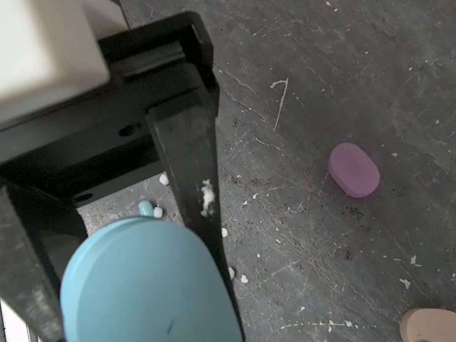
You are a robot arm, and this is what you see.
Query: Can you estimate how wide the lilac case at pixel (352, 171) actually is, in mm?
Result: 60
